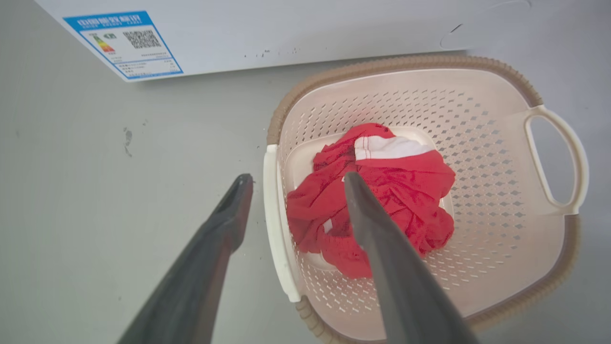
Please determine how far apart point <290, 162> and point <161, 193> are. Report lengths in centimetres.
about 19.7 centimetres
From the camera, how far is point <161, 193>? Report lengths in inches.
about 13.5 inches
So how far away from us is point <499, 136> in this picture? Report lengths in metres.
about 0.292 metres
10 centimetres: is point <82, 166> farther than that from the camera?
yep
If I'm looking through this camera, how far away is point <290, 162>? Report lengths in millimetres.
about 357 millimetres
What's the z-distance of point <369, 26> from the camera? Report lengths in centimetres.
about 29.8 centimetres
